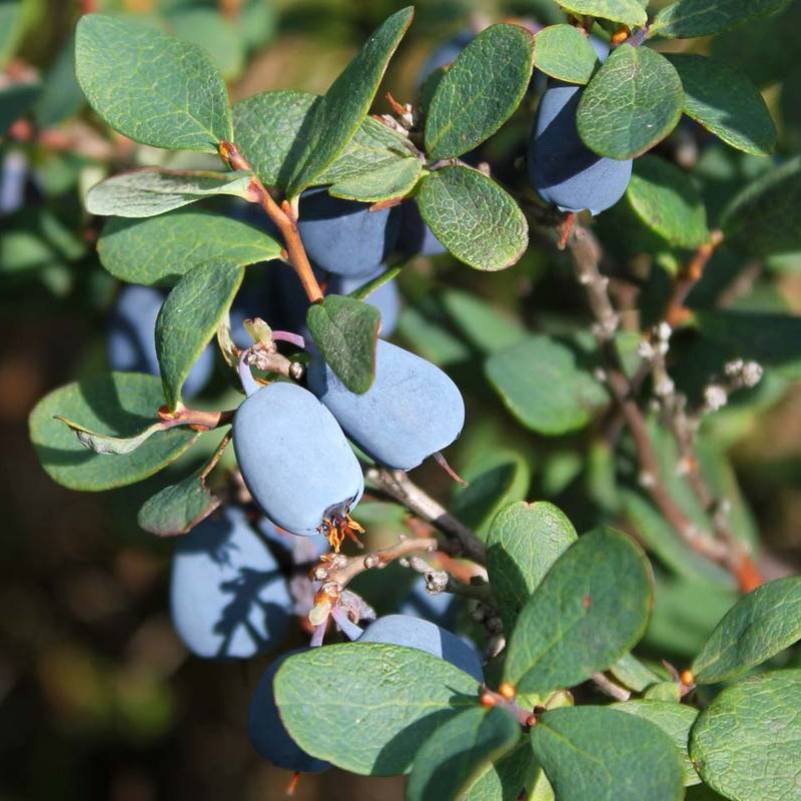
- Estimate the distance that separates the blueberry @ [394, 407] and the point at [251, 307]. [inches]
- 1 inch
- The brown stem @ [635, 416] from the point at [215, 121], distance in inches?
- 2 inches
- How far off is the blueberry @ [394, 407] from whoever took this picture in inches?
- 4 inches
- Which is more close to camera, the berry stem @ [278, 220] or the brown stem @ [635, 416]?
- The berry stem
- Distance of the point at [241, 4] from the lens in inches?
- 7 inches
- What's the camera's distance to the point at [251, 307] in inches?
- 5 inches
- What is the Euclidean distance between the berry stem @ [278, 220] and the point at [241, 4] in inches?
- 3 inches
- How much distance separates the camera from the point at [215, 121] in inches?
- 5 inches
